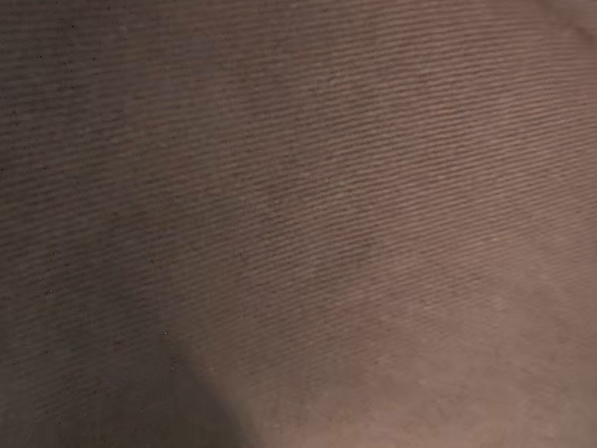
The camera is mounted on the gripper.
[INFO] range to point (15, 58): 8 centimeters.
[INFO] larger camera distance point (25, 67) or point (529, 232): Point (529, 232).
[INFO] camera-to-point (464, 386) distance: 12 centimeters.
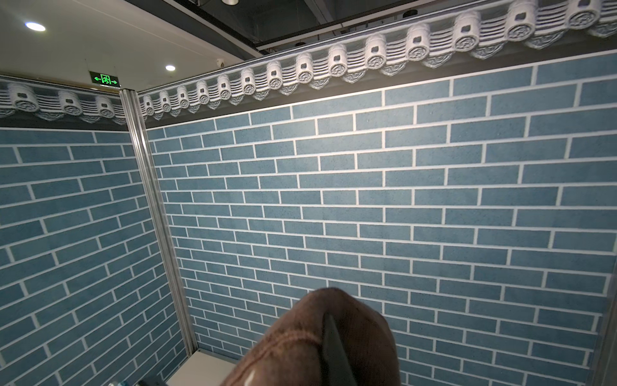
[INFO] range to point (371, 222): 54 centimeters.
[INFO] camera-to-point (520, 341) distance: 47 centimeters.
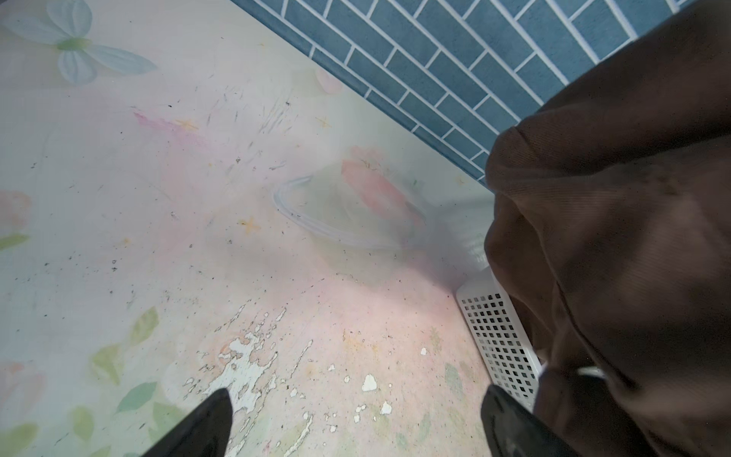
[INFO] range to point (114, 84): 28 centimeters.
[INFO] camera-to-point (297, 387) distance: 28 centimeters.
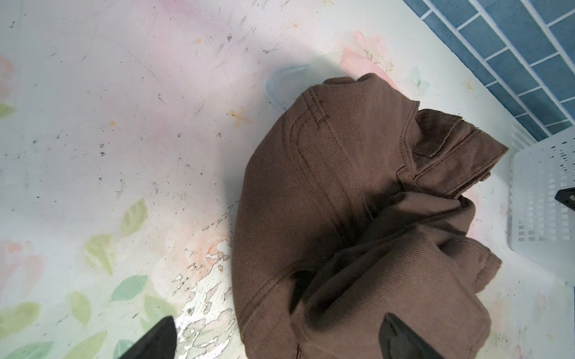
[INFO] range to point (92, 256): 16 centimeters.
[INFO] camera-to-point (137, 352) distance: 6 centimeters.
